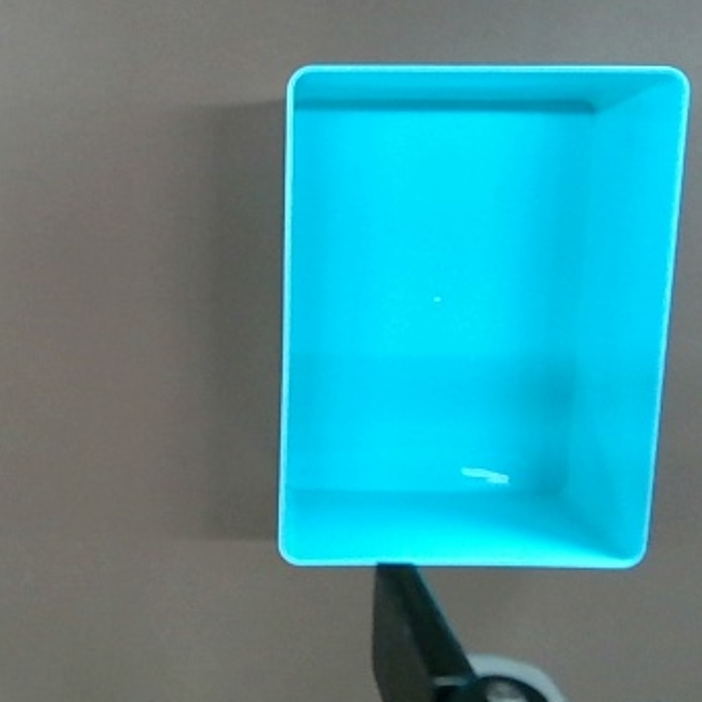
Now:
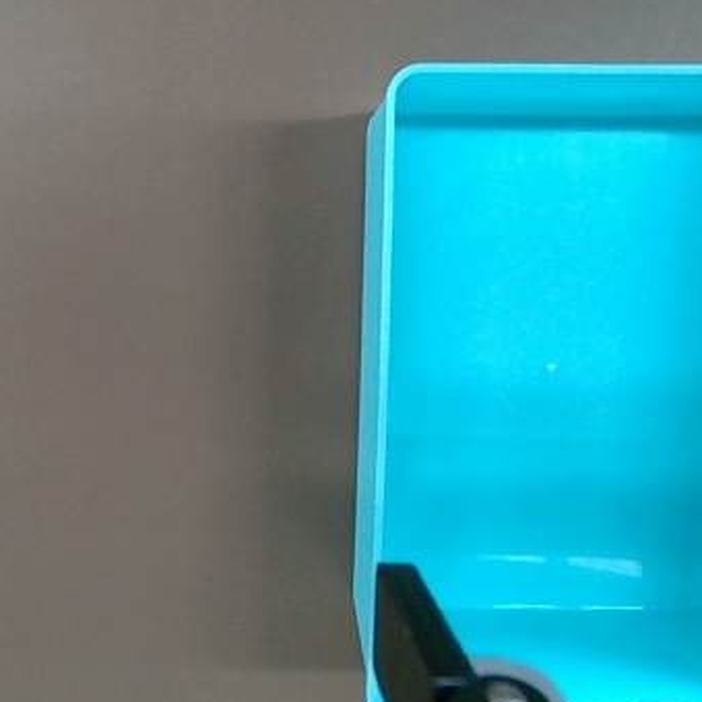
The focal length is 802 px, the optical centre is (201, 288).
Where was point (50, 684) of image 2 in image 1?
[41, 550]
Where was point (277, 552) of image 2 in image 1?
[219, 446]
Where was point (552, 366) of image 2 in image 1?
[434, 301]
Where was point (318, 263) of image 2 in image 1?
[250, 217]
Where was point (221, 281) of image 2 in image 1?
[173, 232]
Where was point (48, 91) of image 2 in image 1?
[36, 82]
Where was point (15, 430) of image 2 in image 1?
[12, 350]
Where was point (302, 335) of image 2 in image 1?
[237, 275]
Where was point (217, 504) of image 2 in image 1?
[171, 408]
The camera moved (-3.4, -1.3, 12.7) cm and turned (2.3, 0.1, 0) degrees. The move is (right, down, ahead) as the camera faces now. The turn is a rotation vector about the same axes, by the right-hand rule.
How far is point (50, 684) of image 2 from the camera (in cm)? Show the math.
Same point in image 1: (41, 550)
Lens distortion: small
Corrected for the turn = (41, 550) rotated by (-2.3, -0.1, 0) degrees = (37, 586)
Shift in y = 586 - 684 = -98 px
Pixels from centre = 586 - 288 = 298 px
Depth = (focal length * move down - pixels from centre * move ahead) / shift = (802 * (-1.3) - 298 * 12.7) / (-98) = (-1042.6 - 3784.6) / (-98) = -4827.2 / (-98) = 49.3 cm
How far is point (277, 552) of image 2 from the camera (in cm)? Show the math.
Same point in image 1: (219, 446)
Lens distortion: small
Corrected for the turn = (219, 446) rotated by (-2.3, -0.1, 0) degrees = (218, 480)
Shift in y = 480 - 552 = -72 px
Pixels from centre = 480 - 288 = 192 px
Depth = (focal length * move down - pixels from centre * move ahead) / shift = (802 * (-1.3) - 192 * 12.7) / (-72) = (-1042.6 - 2438.4) / (-72) = -3481 / (-72) = 48.3 cm
